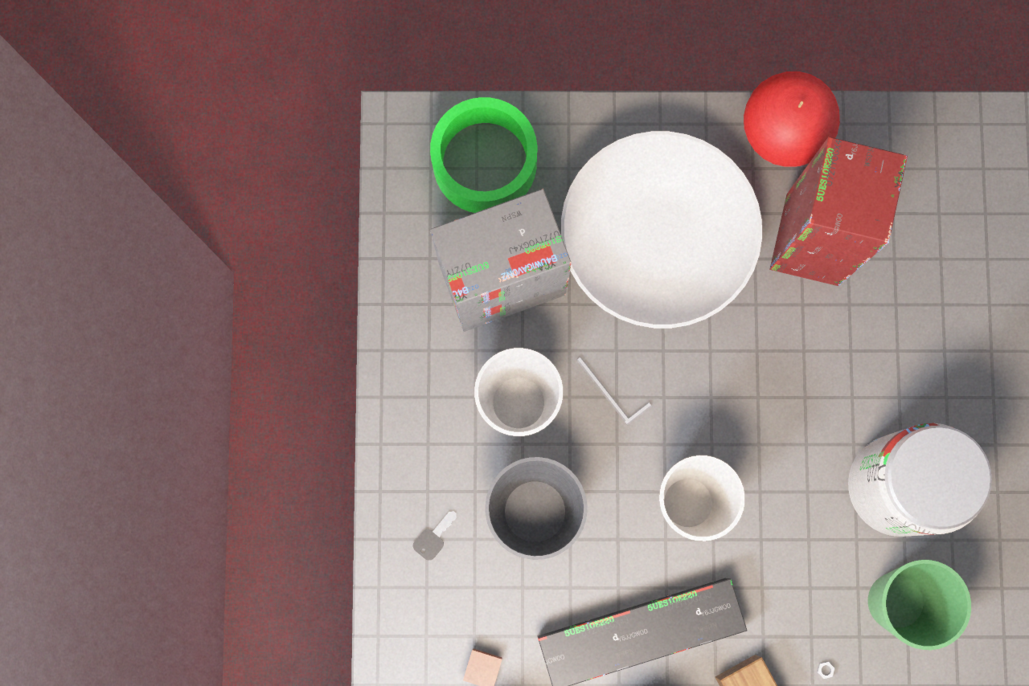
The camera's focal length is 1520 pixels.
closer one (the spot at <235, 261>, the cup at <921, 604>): the cup at <921, 604>
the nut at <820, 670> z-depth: 1.3 m
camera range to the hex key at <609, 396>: 1.3 m
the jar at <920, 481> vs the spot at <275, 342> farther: the spot at <275, 342>
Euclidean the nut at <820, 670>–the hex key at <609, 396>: 0.3 m
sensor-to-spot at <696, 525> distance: 1.3 m
